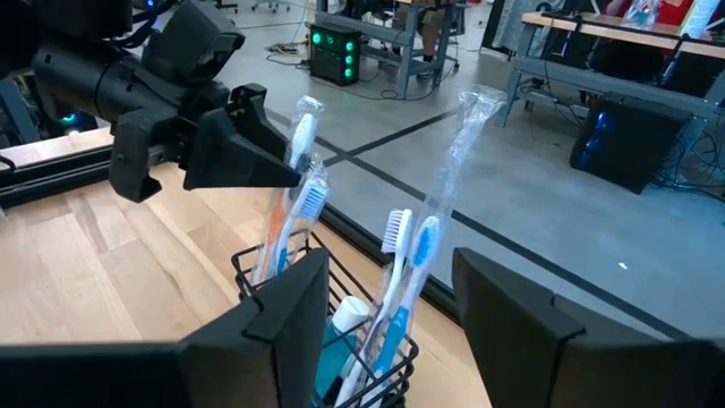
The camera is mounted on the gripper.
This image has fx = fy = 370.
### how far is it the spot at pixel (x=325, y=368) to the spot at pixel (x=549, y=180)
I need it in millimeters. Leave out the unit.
2428

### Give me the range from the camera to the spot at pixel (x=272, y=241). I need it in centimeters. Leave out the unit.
26.2

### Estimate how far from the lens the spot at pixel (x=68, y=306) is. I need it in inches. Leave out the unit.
14.4

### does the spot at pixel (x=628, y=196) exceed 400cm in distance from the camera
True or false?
False.

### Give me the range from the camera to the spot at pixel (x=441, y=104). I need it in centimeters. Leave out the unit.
331.5

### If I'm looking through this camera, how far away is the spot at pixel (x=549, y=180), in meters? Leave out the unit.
2.339

